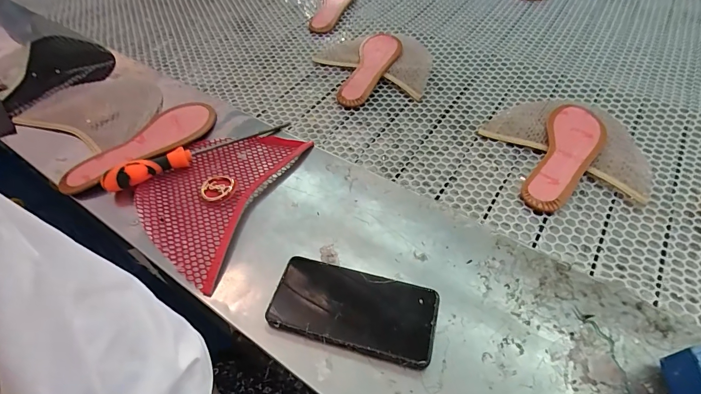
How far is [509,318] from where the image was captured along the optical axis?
0.363 metres

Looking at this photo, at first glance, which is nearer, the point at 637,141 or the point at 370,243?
the point at 370,243

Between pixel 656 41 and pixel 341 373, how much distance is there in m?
0.838

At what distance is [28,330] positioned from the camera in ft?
0.511

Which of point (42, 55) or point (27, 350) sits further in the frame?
point (42, 55)

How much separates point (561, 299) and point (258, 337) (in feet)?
1.011

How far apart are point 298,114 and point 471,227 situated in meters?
0.335

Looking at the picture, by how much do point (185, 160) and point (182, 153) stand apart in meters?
0.011

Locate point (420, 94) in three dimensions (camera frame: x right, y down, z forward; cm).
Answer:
(11.9, -17.4, 62.0)

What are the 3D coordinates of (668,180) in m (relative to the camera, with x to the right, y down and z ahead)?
(0.429, -0.023, 0.490)

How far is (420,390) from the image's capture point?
0.326 metres

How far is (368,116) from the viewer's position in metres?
0.596

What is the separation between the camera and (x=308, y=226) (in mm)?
436

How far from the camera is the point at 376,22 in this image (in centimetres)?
76.5

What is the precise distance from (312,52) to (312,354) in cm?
56.9

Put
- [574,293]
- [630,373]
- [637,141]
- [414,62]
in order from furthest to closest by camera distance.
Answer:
1. [414,62]
2. [637,141]
3. [574,293]
4. [630,373]

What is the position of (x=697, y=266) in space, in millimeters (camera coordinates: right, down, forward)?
(396, 79, 414)

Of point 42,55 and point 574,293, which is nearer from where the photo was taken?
point 574,293

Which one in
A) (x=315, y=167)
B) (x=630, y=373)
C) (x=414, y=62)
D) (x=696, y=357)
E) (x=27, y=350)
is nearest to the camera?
(x=27, y=350)

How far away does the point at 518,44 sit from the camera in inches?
28.12

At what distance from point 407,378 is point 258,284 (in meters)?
0.175

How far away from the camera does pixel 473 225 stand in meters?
0.423

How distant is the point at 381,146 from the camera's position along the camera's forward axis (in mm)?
552
